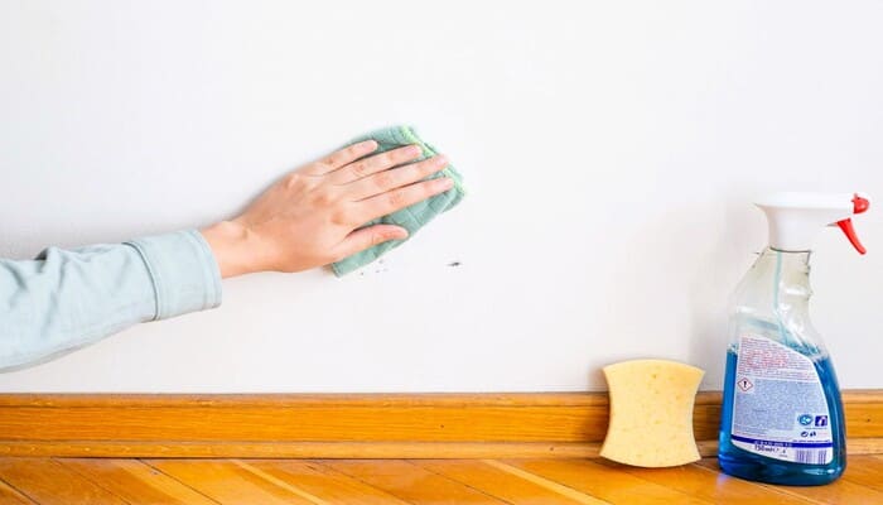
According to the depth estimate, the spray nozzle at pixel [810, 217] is 1.6 m from the camera.
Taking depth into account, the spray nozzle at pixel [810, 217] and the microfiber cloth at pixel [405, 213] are 0.4 m apart.
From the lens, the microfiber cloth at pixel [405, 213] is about 1.6 m away.
